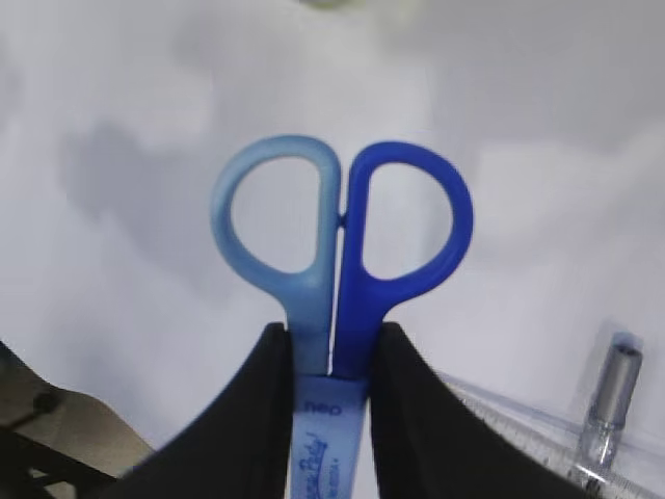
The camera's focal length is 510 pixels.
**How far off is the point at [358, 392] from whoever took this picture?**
About 11.2 cm

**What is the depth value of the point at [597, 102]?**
About 20.4 cm

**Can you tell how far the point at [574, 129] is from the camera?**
About 20.9 cm

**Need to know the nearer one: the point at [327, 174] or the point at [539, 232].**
The point at [327, 174]

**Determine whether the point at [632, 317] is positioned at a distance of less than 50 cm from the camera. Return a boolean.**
True

